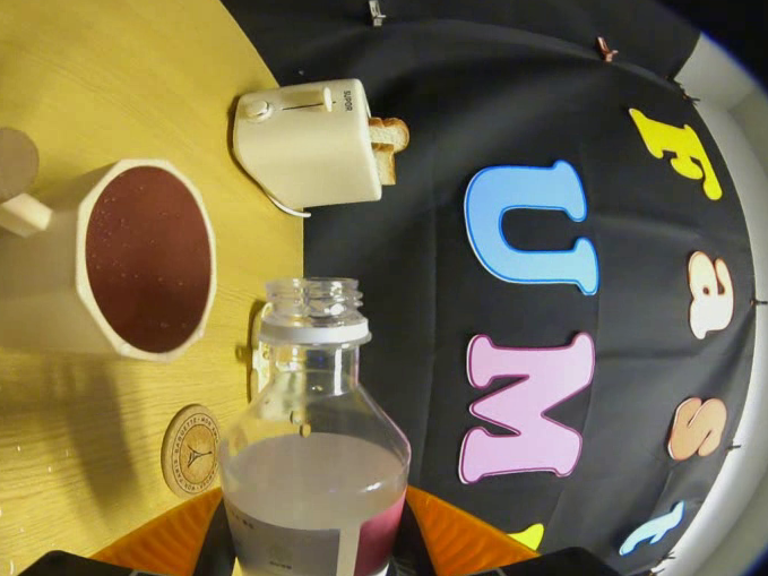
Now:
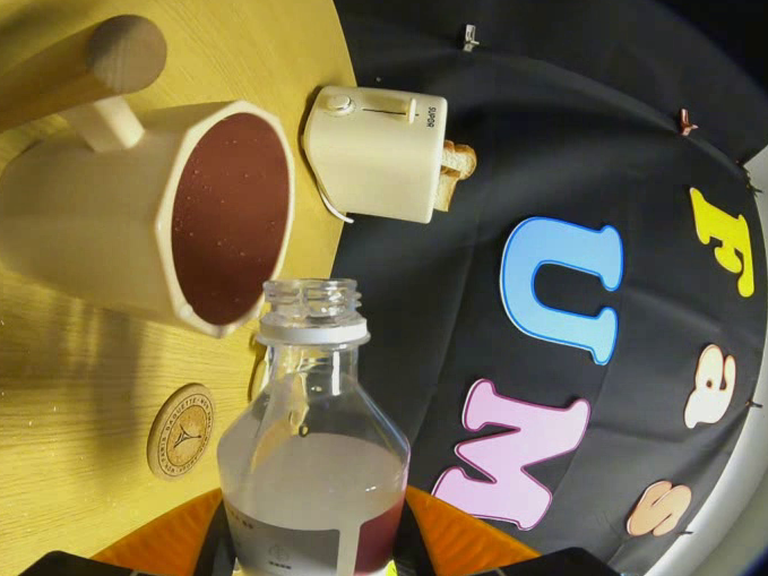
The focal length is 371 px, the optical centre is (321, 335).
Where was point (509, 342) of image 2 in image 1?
[494, 293]
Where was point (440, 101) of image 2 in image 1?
[354, 83]
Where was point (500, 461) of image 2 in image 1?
[518, 411]
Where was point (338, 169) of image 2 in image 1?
[277, 170]
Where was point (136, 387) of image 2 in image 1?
[137, 420]
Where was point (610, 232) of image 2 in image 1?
[563, 166]
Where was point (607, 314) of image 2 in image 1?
[583, 244]
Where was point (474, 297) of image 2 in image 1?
[448, 256]
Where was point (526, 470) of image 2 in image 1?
[547, 415]
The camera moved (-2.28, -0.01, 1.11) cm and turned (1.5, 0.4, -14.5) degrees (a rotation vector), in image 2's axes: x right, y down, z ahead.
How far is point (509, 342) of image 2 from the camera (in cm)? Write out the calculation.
In image 1: (494, 293)
Lens distortion: too large to triangulate
Depth ≈ 65.9 cm
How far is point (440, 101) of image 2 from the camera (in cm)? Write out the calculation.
In image 1: (354, 83)
Lens distortion: too large to triangulate
Depth ≈ 36.7 cm
